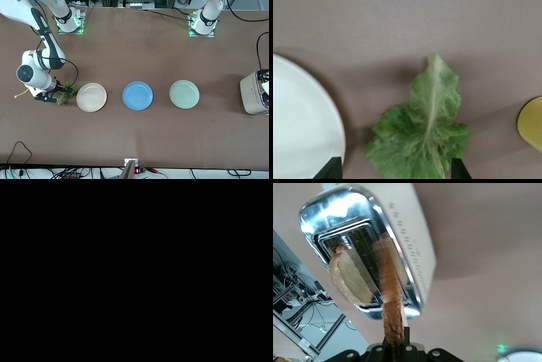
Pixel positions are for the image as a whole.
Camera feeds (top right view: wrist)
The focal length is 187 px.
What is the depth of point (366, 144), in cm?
23.6
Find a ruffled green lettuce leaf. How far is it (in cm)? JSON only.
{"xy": [421, 143], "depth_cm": 21.8}
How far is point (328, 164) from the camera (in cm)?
13.5
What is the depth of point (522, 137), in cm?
23.6
